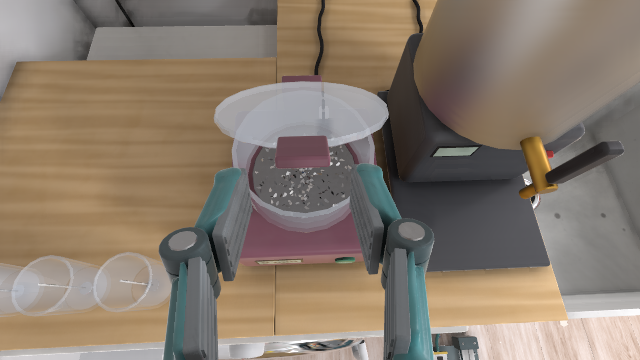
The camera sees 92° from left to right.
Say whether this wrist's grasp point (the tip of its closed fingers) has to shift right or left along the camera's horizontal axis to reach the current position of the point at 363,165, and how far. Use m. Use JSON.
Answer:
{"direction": "right", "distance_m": 0.028}

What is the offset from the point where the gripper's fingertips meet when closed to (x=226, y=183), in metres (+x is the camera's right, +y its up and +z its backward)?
(-0.030, 0.009, 0.009)

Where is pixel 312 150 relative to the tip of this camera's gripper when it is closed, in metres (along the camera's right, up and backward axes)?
(0.004, 0.027, -0.035)

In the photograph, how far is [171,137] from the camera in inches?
17.14

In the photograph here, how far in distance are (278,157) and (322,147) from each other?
26mm

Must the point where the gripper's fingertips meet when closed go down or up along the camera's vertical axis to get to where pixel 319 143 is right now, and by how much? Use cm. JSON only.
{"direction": "up", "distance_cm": 3.2}

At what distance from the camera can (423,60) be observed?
0.959 ft

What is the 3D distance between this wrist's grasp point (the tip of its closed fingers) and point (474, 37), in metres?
0.185

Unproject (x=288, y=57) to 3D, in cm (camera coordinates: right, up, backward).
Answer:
(-5.0, 19.5, -49.5)

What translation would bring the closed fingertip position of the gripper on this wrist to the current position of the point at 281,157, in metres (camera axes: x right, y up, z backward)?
(-0.012, 0.023, -0.029)

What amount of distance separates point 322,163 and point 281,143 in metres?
0.029

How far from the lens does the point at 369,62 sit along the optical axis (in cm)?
49.5

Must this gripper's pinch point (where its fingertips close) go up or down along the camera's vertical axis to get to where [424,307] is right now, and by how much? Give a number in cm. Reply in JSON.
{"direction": "down", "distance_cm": 2.5}

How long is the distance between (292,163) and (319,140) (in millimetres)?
25

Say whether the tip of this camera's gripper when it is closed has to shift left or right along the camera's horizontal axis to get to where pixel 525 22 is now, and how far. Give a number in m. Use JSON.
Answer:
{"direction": "right", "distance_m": 0.134}

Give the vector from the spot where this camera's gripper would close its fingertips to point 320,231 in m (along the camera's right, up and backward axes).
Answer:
(0.009, -0.040, -0.170)

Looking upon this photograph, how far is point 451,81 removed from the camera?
0.857 ft

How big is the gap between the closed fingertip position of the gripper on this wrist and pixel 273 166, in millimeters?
197

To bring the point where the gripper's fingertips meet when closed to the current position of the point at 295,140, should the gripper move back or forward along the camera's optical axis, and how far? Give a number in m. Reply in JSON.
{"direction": "forward", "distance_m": 0.046}

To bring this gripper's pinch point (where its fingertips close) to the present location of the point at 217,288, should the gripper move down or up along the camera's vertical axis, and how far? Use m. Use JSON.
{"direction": "down", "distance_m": 0.027}
